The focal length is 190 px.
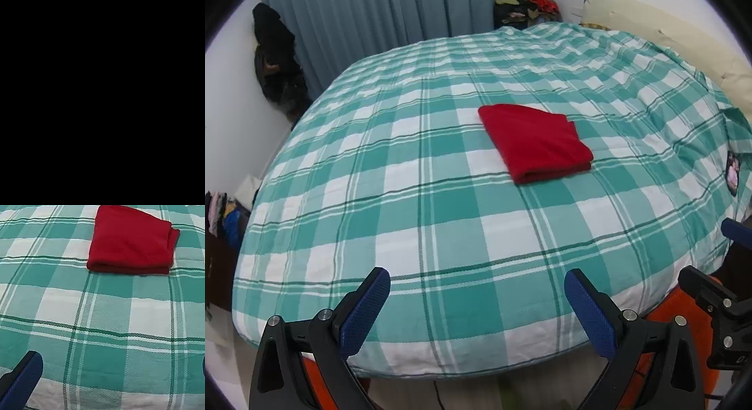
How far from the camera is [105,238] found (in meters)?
0.40

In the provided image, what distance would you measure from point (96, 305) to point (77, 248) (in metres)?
0.17

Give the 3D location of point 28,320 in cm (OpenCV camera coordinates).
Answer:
(-13.8, 2.5, 33.5)

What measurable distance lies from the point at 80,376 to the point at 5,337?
6.23 inches

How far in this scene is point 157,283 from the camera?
0.37 meters

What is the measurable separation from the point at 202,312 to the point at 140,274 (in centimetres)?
14.7

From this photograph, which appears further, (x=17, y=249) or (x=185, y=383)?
(x=17, y=249)

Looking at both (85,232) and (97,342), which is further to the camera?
(85,232)

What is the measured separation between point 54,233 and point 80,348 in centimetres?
32.9

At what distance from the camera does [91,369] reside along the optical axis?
28.7cm

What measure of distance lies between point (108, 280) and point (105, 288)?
2.2 centimetres

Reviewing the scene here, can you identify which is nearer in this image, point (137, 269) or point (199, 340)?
point (199, 340)

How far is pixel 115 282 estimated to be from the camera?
373 millimetres

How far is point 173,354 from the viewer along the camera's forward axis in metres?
0.29

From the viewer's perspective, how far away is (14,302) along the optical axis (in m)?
0.36

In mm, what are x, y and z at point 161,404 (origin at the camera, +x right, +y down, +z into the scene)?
(89, 154, 260)

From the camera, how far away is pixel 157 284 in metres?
0.37

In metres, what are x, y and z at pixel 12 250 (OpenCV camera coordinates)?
(-0.247, -0.150, 0.458)

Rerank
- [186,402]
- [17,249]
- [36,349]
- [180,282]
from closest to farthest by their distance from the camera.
[186,402]
[36,349]
[180,282]
[17,249]

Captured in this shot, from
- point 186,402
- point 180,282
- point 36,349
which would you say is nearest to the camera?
point 186,402

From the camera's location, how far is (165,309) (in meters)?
0.33

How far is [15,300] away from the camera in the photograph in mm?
362

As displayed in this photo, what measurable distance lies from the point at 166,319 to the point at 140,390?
0.434ft
